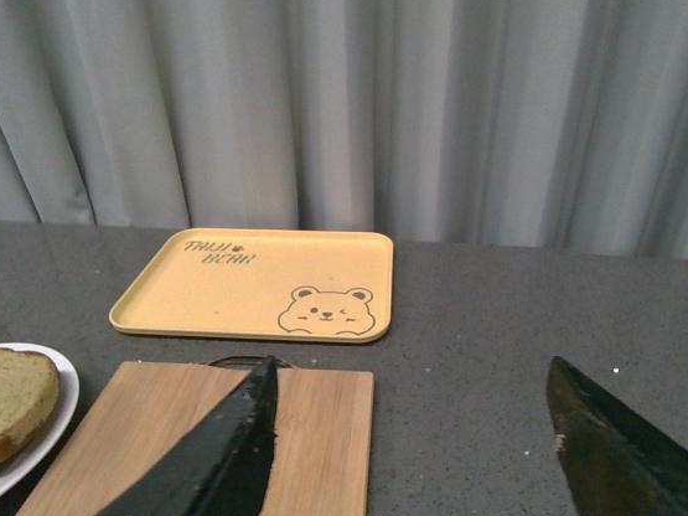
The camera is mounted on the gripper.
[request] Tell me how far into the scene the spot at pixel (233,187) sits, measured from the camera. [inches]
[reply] From where the picture was taken, the spot at pixel (233,187) is about 27.5 inches away.
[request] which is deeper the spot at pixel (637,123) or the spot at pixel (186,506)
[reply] Between the spot at pixel (637,123) and the spot at pixel (186,506), the greater distance from the camera belongs to the spot at pixel (637,123).
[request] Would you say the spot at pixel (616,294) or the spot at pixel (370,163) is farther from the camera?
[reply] Between the spot at pixel (616,294) and the spot at pixel (370,163), the more distant from the lens is the spot at pixel (370,163).
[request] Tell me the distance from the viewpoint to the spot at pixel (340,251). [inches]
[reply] The photo places the spot at pixel (340,251) at a depth of 26.9 inches.
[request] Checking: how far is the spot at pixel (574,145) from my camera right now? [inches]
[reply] The spot at pixel (574,145) lies at roughly 25.0 inches from the camera.
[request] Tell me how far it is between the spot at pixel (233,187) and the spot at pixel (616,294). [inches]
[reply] Taking depth into account, the spot at pixel (233,187) and the spot at pixel (616,294) are 20.5 inches apart.
